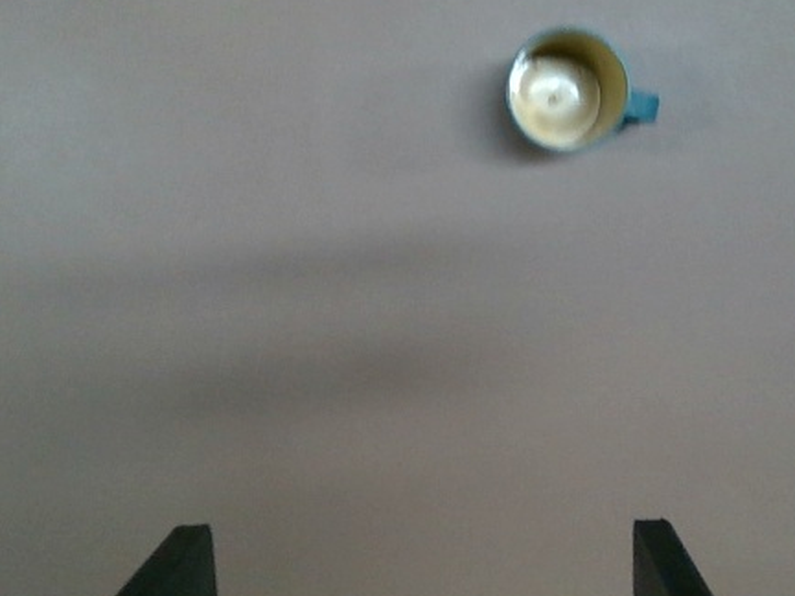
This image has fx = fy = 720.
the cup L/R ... Right
